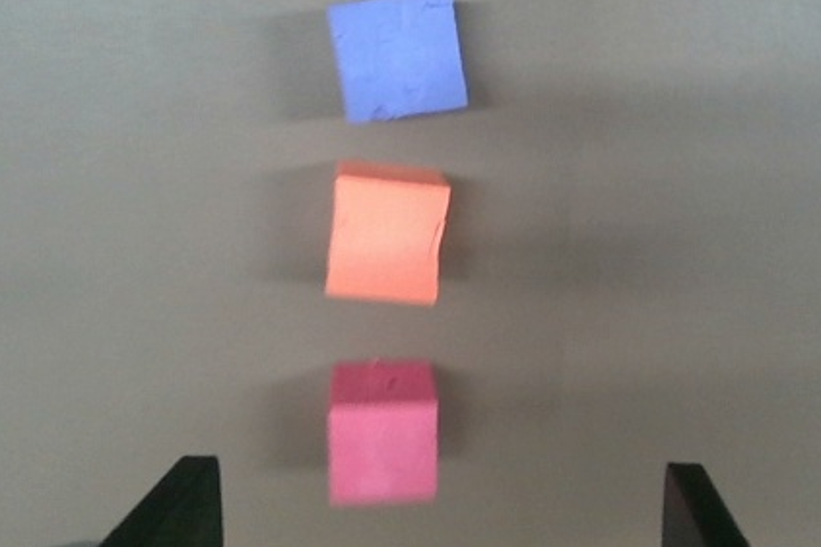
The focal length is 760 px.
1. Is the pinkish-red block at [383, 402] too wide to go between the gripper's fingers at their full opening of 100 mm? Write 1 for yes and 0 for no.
0
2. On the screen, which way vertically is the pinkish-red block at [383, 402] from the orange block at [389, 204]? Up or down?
down
